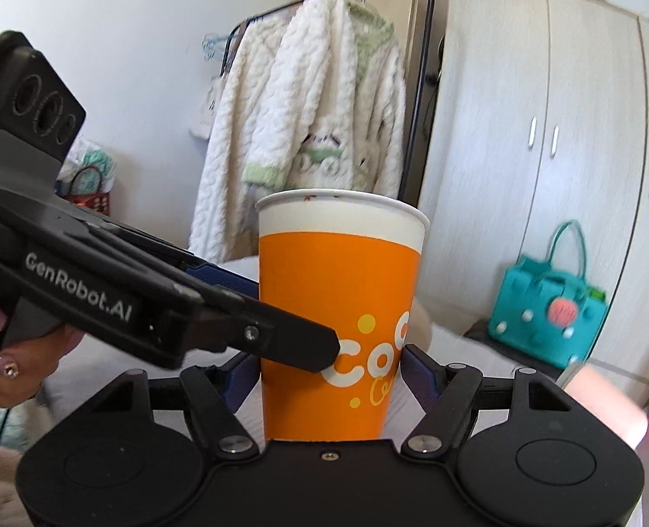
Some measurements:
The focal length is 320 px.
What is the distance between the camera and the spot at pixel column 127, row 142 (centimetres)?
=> 112.4 centimetres
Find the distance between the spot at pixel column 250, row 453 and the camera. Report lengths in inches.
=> 2.0 inches
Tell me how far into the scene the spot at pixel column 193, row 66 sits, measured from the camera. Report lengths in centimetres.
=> 119.7 centimetres
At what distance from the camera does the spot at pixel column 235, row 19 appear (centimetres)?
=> 122.0 centimetres
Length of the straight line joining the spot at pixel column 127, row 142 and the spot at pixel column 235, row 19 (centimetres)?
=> 81.1 centimetres
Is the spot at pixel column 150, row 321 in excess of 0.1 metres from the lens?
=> no
